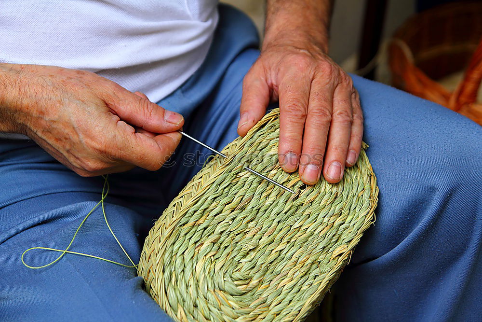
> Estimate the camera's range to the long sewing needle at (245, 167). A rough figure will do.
From the viewpoint of this photo, the long sewing needle at (245, 167) is 53 cm away.
